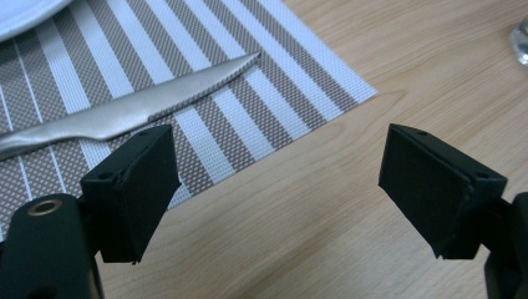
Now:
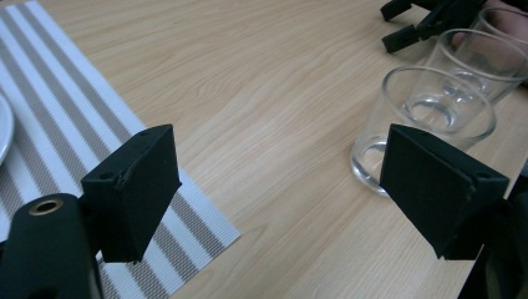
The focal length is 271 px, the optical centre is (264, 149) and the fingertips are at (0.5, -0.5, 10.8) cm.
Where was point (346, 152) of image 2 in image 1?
[504, 34]
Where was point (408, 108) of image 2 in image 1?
out of view
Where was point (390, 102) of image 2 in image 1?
out of view
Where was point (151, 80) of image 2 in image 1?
out of view
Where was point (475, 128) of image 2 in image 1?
out of view
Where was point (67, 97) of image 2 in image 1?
out of view
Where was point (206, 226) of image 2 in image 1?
[332, 78]
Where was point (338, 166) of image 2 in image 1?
[493, 45]
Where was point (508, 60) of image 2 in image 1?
out of view
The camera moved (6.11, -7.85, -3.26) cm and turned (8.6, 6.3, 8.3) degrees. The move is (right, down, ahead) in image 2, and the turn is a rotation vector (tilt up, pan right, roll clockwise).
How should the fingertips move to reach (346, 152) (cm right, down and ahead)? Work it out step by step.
In image 1: (504, 34)
Lens distortion: small
With the camera's turn undone = (504, 34) rotated by (-8.6, -6.3, -8.3) degrees = (431, 60)
Disparity in y = 60 - 152 = -92 px
Pixels from centre = 60 - 149 = -89 px
Depth = (focal length × move down - pixels from centre × move ahead) / disparity = (271 × (-7.85) - (-89) × (-3.26)) / (-92) = (-2127.35 - 290.14) / (-92) = -2417.49 / (-92) = 26.3 cm
Right of the camera = (x - centre x) × depth / focal length = (346 - 264) × 26.3 / 271 = 8.0 cm
Down from the camera = (y - centre y) × depth / focal length = (152 - 149) × 26.3 / 271 = 0.3 cm
Offset = (right, down, depth) - fingertips = (8.0, 0.3, 26.3) - (0.5, -0.5, 10.8) = (7.5, 0.8, 15.5) cm
Is that point where the fingertips would close? no
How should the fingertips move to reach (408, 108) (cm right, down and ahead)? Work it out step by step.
In image 1: out of view, so can't triangulate
Estimated depth ≈ 23.3 cm
Right of the camera = (x - centre x) × depth / focal length = (408 - 264) × 23.3 / 271 = 12.4 cm
Down from the camera = (y - centre y) × depth / focal length = (108 - 149) × 23.3 / 271 = -3.5 cm
Offset = (right, down, depth) - fingertips = (12.4, -3.5, 23.3) - (0.5, -0.5, 10.8) = (11.9, -3.0, 12.5) cm
Is that point where the fingertips would close? no
